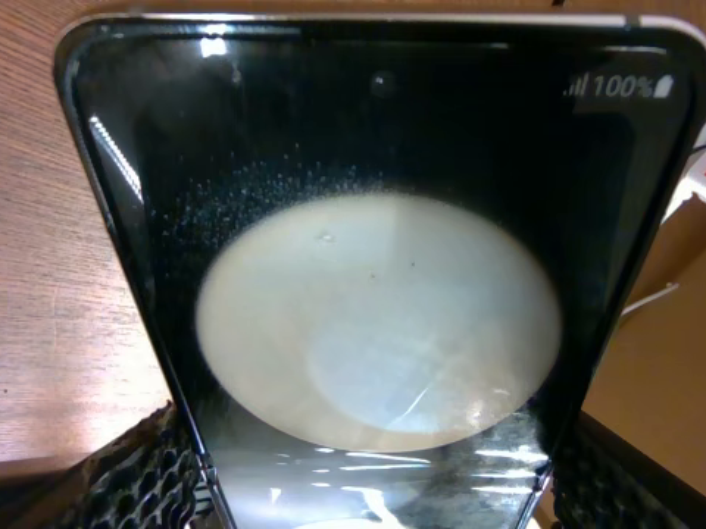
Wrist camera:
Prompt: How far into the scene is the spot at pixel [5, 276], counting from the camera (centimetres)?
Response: 21.2 centimetres, roughly.

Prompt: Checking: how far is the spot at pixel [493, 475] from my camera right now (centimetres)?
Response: The camera is 9.0 centimetres from the spot at pixel [493, 475].

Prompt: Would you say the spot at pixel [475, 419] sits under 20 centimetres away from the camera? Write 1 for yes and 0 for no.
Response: 1

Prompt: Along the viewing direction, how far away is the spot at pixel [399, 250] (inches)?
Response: 2.6 inches, roughly.

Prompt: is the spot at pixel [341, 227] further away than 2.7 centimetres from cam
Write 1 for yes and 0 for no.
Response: 1

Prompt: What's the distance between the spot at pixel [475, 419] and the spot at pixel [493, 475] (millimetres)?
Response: My estimate is 16 millimetres.

